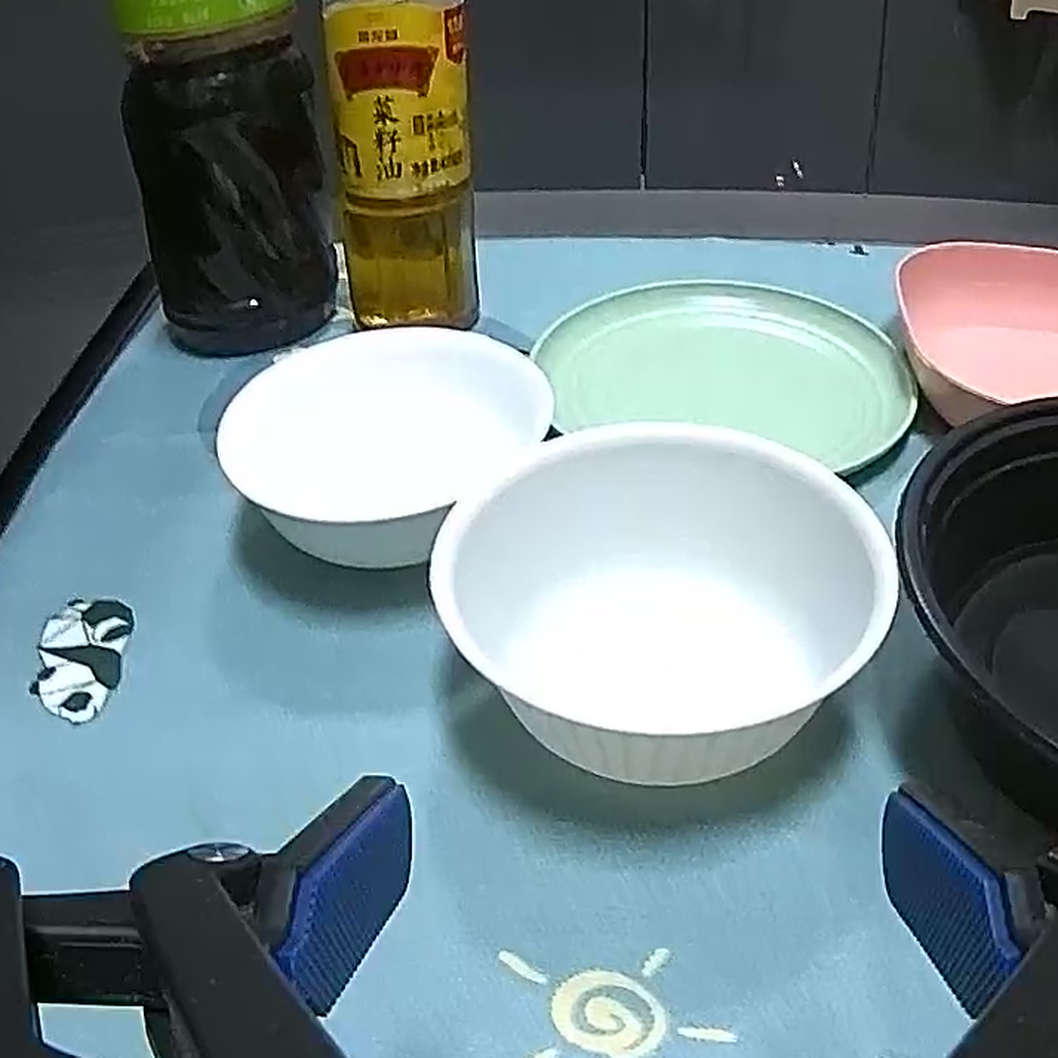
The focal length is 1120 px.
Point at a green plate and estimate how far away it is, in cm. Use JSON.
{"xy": [793, 368], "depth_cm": 42.7}
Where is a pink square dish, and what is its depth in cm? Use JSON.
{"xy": [999, 322], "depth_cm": 45.8}
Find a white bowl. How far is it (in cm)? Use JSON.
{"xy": [661, 596], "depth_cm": 31.7}
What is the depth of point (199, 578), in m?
0.336
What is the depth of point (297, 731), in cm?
29.0
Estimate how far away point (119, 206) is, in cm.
66.6
